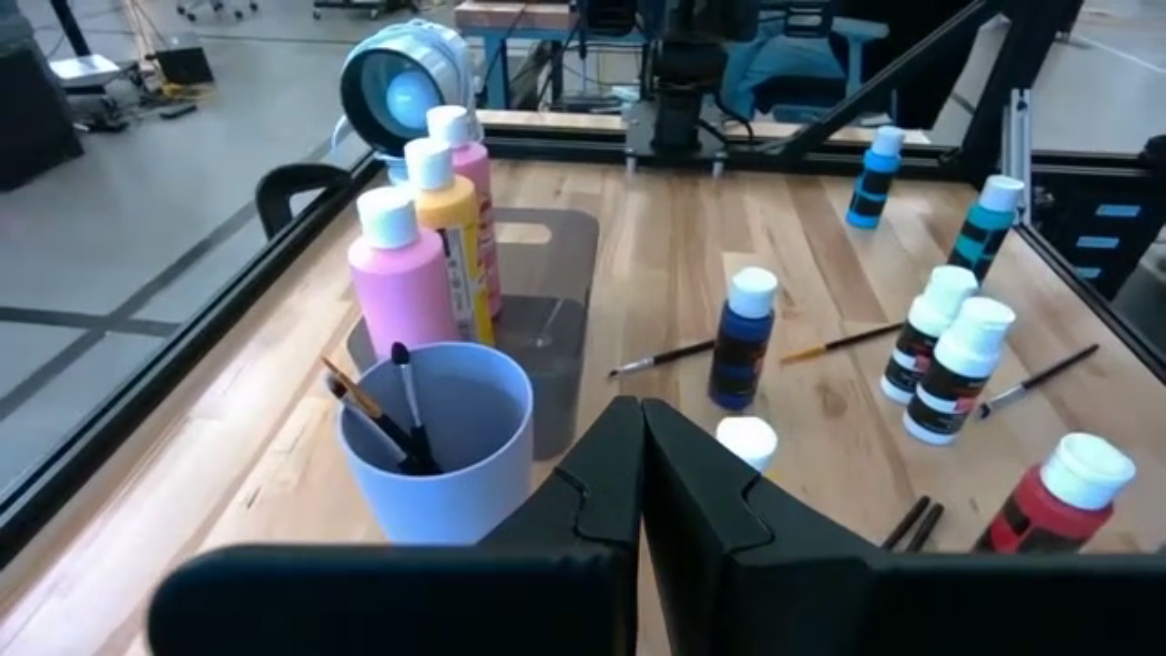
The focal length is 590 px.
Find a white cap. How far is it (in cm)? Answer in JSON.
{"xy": [1086, 472], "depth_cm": 25.3}
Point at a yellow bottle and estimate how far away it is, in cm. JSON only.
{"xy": [447, 197], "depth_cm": 36.0}
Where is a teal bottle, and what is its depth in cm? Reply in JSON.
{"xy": [986, 228], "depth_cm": 49.5}
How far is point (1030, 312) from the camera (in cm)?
50.9
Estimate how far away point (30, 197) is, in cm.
261.3
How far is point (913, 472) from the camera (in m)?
0.374
